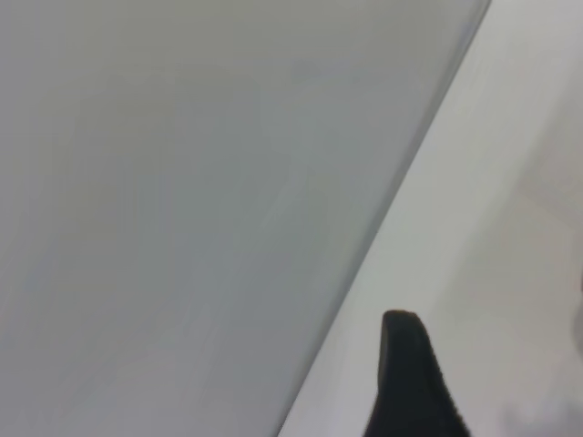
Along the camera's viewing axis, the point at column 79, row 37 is 34.7 cm out.
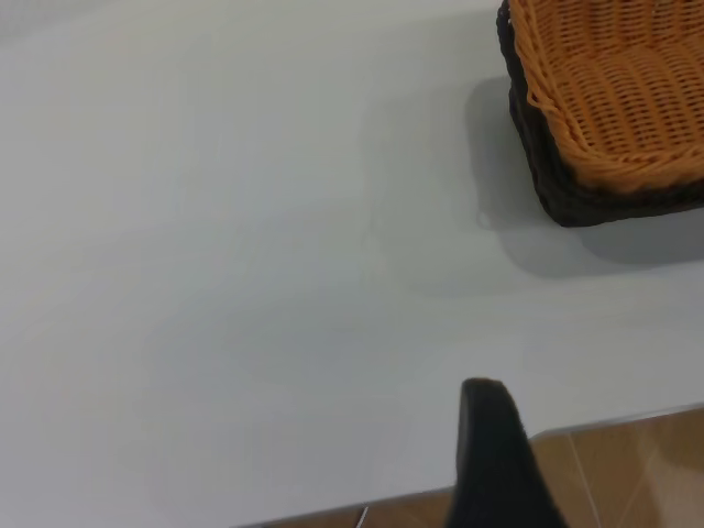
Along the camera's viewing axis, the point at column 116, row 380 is 48.6 cm out.
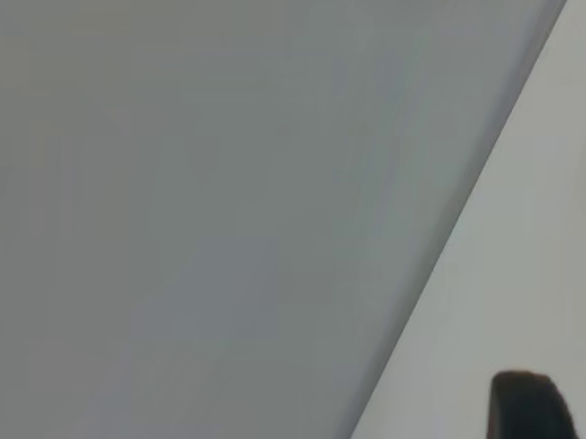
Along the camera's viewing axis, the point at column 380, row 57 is 52.0 cm out.
